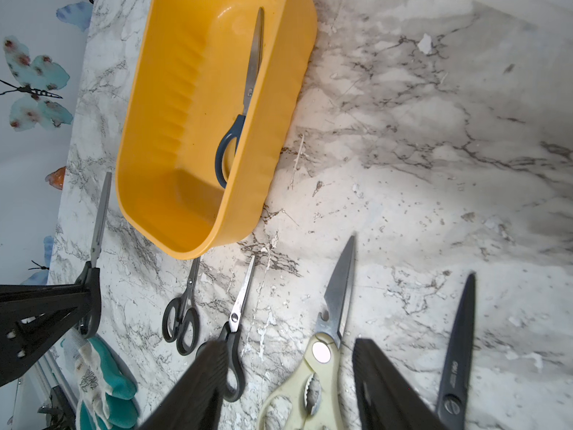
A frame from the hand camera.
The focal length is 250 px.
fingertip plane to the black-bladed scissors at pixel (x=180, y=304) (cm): 15.4
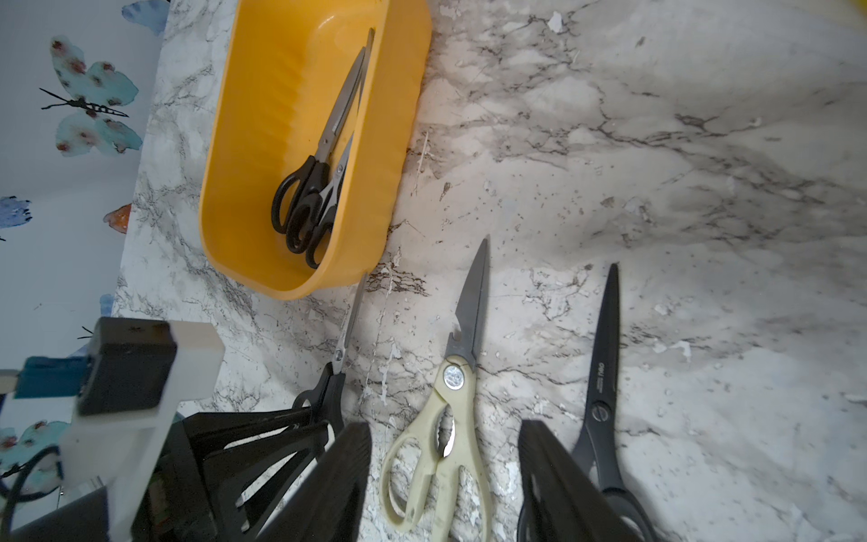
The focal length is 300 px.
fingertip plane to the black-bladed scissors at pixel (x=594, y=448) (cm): 4.5
